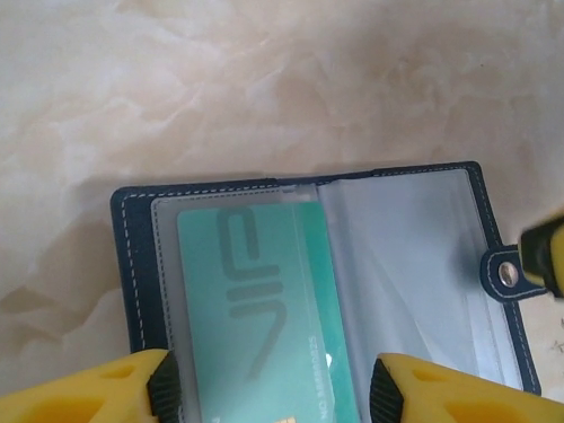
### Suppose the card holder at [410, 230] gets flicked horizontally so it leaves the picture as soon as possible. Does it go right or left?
Right.

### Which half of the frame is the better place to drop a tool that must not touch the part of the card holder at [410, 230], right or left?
Left.

